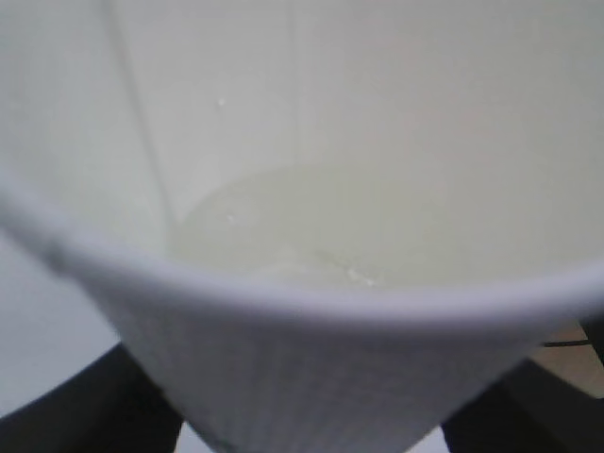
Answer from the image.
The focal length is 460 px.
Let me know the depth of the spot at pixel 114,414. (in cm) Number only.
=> 7.2
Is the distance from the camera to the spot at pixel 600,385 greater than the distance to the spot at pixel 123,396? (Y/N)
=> Y.
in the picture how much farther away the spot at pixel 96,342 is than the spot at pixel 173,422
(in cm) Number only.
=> 22.0
